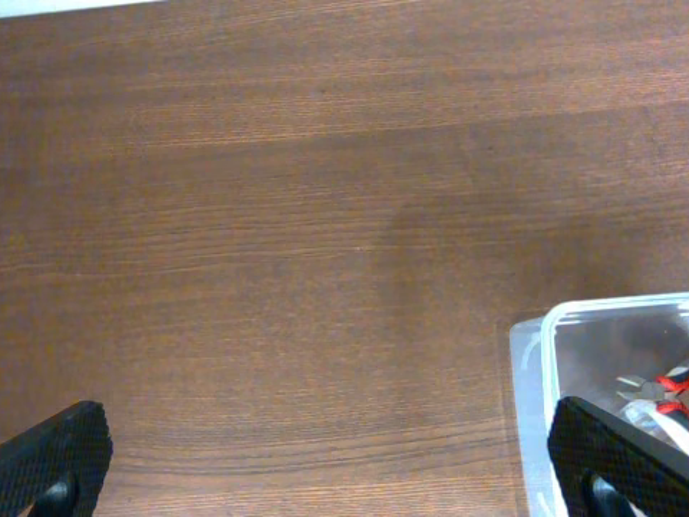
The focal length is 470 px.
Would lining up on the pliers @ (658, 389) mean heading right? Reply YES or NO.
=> YES
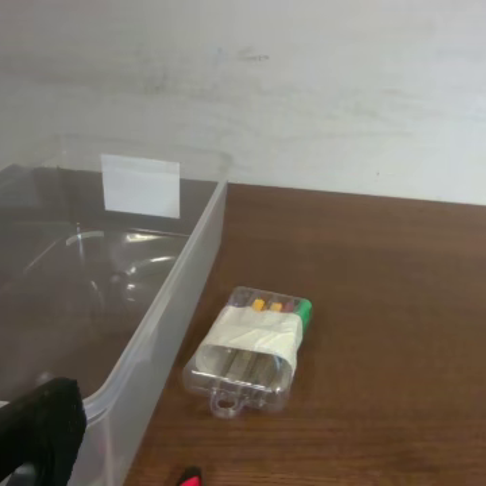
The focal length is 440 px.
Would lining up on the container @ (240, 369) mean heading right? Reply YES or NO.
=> NO
